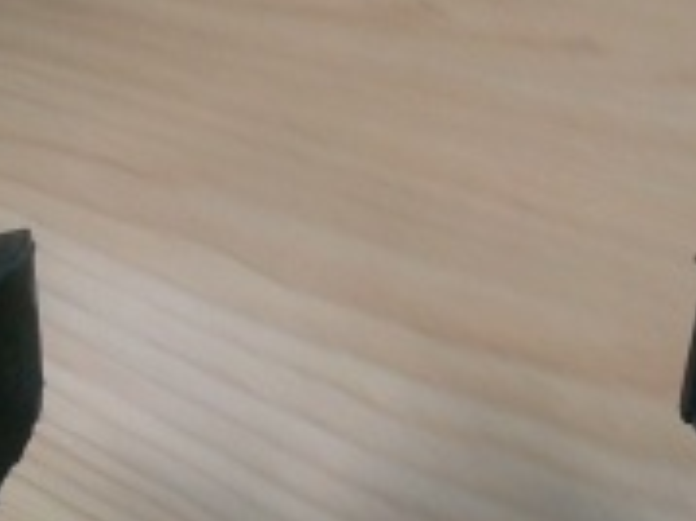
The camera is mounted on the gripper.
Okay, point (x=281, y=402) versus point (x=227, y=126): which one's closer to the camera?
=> It's point (x=281, y=402).
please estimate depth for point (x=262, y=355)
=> 18 centimeters from the camera.
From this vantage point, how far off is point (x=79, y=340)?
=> That's 18 centimeters.
